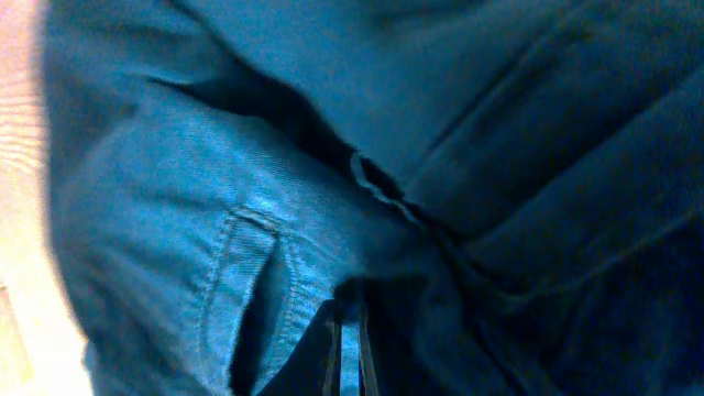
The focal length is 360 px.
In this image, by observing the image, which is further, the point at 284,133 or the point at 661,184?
the point at 284,133

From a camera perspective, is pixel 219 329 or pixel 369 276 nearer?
pixel 369 276

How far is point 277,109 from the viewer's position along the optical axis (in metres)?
0.119

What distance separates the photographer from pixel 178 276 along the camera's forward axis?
5.54 inches

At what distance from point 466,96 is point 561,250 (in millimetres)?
45

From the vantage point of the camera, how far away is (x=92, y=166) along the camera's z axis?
0.159 meters

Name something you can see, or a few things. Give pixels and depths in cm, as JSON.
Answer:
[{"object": "cloth", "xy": [496, 131], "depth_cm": 8.9}]

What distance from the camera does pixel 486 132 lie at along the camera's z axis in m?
0.090

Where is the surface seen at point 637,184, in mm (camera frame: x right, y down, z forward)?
(65, -3, 80)

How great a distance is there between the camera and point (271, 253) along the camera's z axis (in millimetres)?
117

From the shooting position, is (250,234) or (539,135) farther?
(250,234)

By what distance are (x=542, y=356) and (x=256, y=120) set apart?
0.111 meters

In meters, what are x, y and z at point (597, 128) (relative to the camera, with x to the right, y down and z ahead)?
(0.057, -0.016, 0.081)

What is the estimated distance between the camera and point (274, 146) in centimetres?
11.4

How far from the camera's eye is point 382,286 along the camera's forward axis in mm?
99

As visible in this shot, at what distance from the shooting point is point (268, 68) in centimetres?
11.7

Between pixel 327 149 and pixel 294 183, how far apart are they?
15 mm

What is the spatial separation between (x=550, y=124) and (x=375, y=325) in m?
0.062
